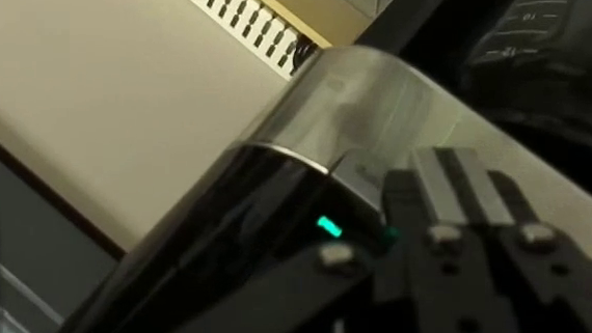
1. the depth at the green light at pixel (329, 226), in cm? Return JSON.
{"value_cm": 18.4}
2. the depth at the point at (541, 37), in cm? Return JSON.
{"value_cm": 27.8}
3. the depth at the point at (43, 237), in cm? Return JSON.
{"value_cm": 54.5}
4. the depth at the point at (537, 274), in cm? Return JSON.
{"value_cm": 12.0}
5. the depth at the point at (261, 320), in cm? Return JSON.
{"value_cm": 10.7}
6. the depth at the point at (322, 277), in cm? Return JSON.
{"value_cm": 11.6}
